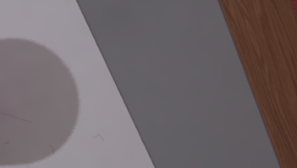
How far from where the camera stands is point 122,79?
1.061 feet

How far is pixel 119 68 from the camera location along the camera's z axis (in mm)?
322

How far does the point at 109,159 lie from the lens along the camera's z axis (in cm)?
33.5

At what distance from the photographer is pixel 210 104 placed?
33.2 centimetres

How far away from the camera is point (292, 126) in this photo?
1125mm

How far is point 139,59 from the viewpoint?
321 millimetres

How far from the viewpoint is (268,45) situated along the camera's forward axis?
42.47 inches

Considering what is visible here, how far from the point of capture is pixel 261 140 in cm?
34.1
